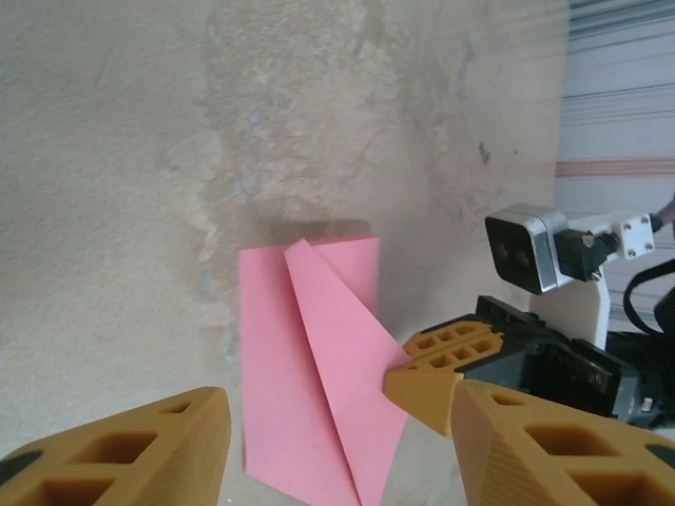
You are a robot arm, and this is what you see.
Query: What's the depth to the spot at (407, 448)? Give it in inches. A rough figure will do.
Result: Looks like 12 inches.
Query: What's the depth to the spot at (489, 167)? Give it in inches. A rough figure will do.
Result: Looks like 16 inches.
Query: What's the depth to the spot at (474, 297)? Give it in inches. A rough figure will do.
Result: Looks like 16 inches.
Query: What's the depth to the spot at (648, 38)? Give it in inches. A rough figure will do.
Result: Looks like 23 inches.
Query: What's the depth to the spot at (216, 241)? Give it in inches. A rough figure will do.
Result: Looks like 6 inches.
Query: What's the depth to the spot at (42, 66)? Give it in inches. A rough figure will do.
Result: Looks like 4 inches.
